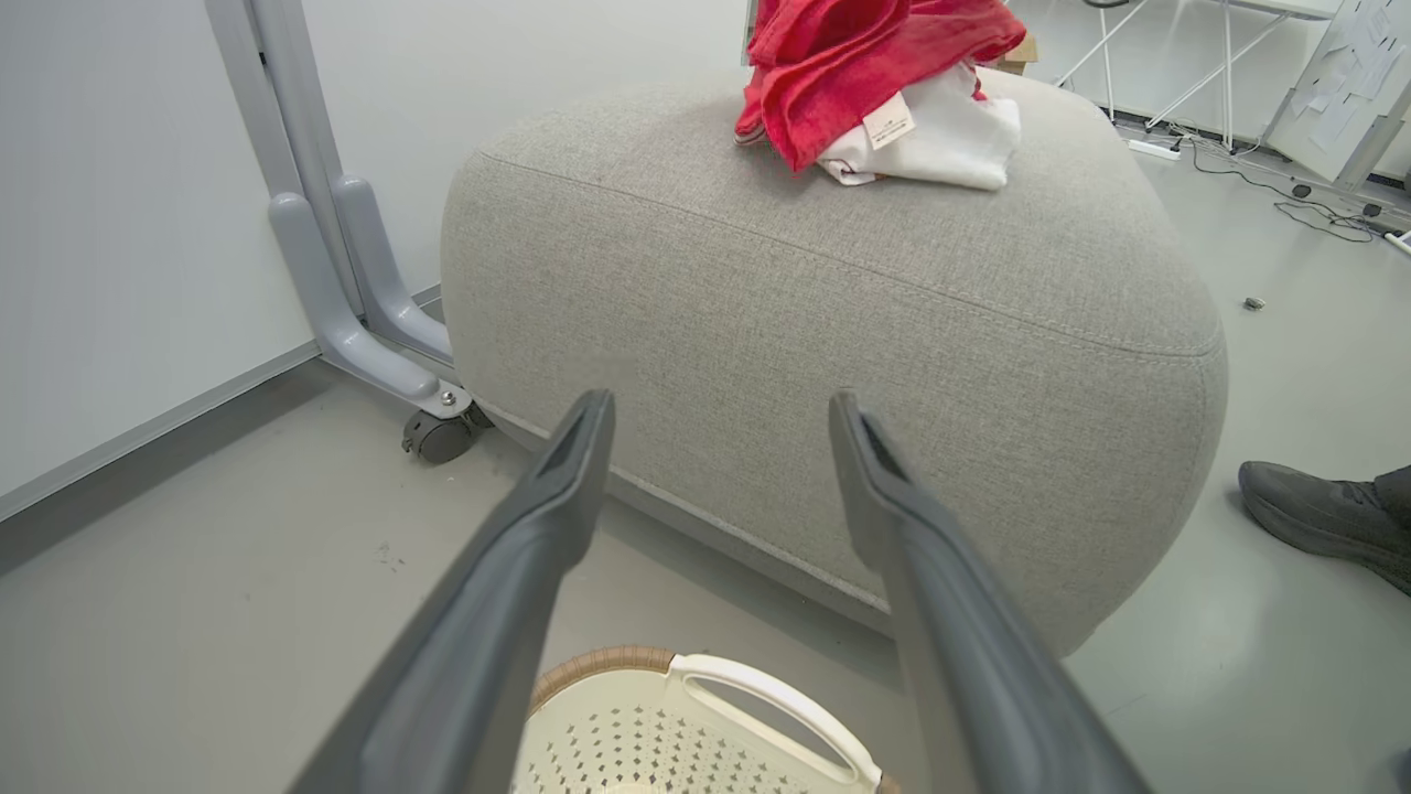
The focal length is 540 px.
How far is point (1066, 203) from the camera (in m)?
0.338
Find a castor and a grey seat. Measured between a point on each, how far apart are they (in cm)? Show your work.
Castor: pixel (439, 437), depth ≈ 56.0 cm
Grey seat: pixel (828, 332), depth ≈ 30.3 cm
Offset across the image ≈ 35.8 cm
Depth offset = 56.0 - 30.3 = 25.7 cm
Straight-line distance = √(offset across the image² + depth offset²) = √(35.8² + 25.7²) = 44.1 cm
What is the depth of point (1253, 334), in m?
1.045
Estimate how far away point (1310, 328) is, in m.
1.091
